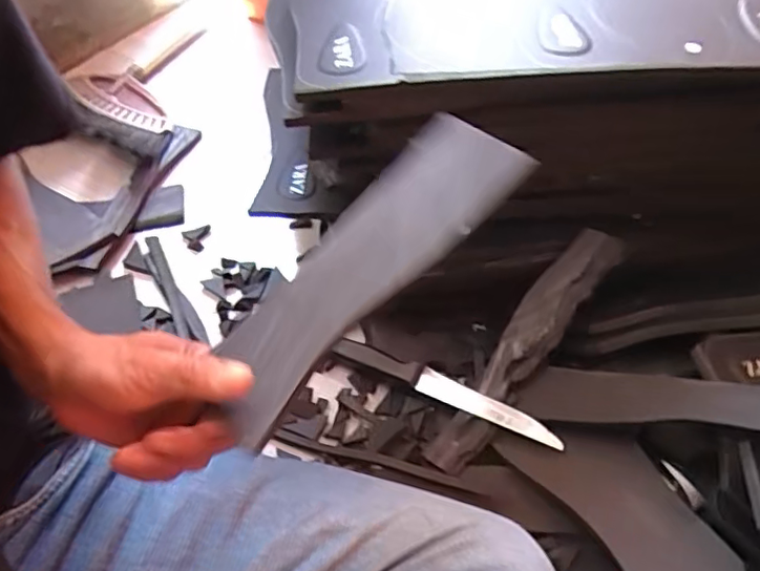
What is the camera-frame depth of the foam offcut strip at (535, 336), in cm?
54.9
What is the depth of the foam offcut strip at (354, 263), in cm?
36.0
